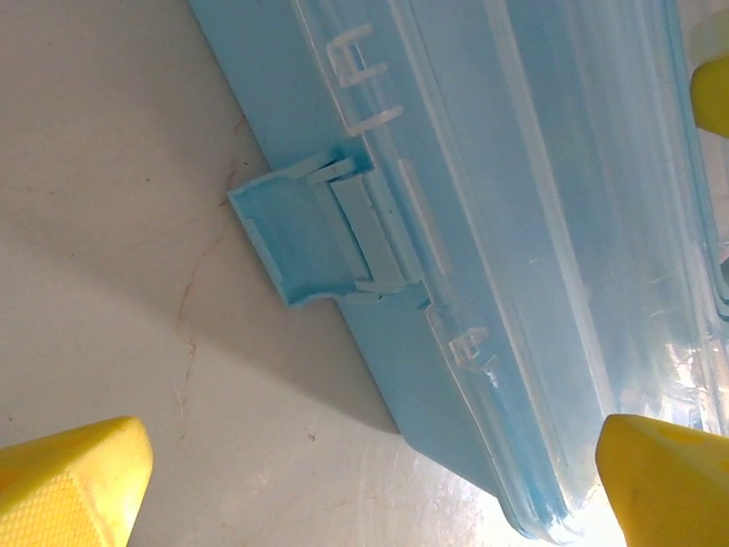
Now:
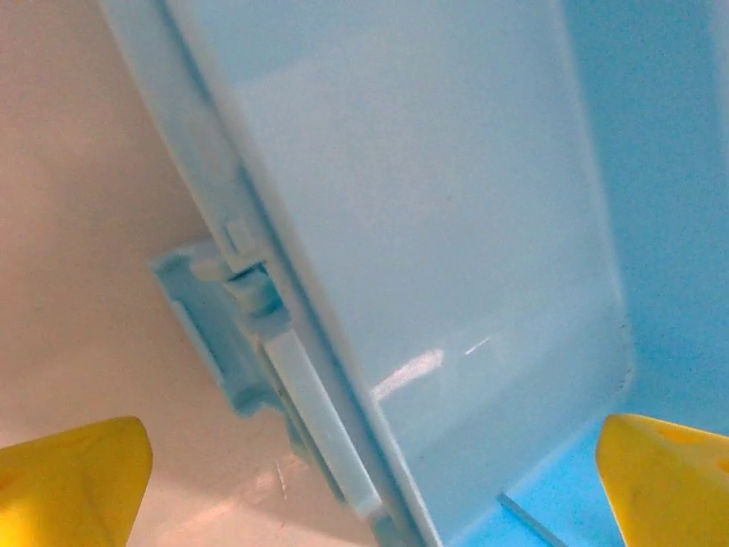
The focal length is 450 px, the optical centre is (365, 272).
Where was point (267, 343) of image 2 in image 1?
moved
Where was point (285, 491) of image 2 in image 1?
[190, 401]
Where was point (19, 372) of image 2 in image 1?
out of view
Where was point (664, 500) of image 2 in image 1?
on the gripper
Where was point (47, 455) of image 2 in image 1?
on the gripper
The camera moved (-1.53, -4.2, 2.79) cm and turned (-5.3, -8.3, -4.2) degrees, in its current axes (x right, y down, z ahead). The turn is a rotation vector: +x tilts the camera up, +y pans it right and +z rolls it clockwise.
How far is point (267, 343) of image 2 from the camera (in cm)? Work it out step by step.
Same point in image 1: it moved, so can't triangulate
Depth ≈ 5.5 cm
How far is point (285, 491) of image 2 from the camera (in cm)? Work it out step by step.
Same point in image 1: (190, 401)
Lens distortion: small
Without the rotation = (190, 401) rotated by (5.3, 8.3, 4.2) degrees = (257, 342)
Shift in y = 342 − 491 = -149 px
Pixels from centre = 342 − 272 = 70 px
Depth = (focal length × move down − pixels from centre × move ahead) / shift = (450 × (-4.2) − 70 × 2.79) / (-149) = (-1890 − 195.3) / (-149) = -2085.3 / (-149) = 14.0 cm
